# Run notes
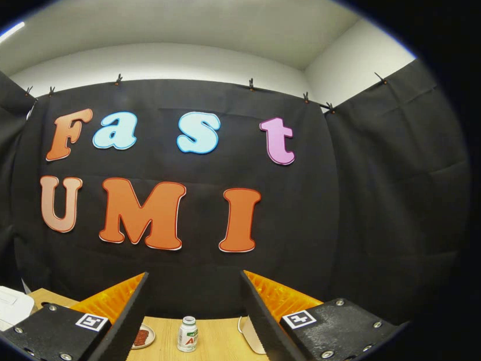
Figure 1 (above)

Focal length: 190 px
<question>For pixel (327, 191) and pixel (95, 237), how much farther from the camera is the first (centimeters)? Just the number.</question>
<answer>38.4</answer>
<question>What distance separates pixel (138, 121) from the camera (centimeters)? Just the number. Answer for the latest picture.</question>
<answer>69.7</answer>
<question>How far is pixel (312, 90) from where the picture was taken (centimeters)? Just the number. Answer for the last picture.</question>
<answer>189.5</answer>
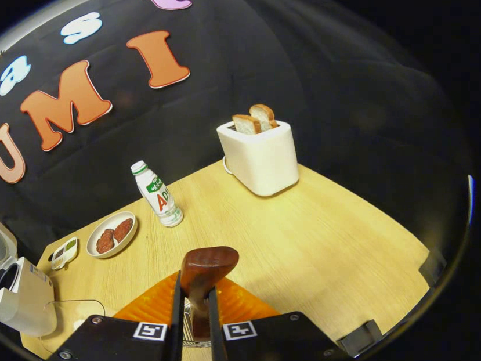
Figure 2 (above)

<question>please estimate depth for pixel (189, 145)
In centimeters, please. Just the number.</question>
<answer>68.3</answer>
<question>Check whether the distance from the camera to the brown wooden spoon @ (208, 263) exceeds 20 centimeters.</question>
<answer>no</answer>
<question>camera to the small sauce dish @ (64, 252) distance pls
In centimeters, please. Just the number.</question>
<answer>40.5</answer>
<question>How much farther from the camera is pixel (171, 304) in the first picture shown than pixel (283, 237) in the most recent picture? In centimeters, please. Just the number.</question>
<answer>26.8</answer>
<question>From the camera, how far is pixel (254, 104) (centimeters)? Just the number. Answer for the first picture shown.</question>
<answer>93.1</answer>
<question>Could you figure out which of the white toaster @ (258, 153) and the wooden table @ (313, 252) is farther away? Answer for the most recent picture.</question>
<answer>white toaster</answer>
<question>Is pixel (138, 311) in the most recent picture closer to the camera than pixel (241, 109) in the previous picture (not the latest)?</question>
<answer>yes</answer>
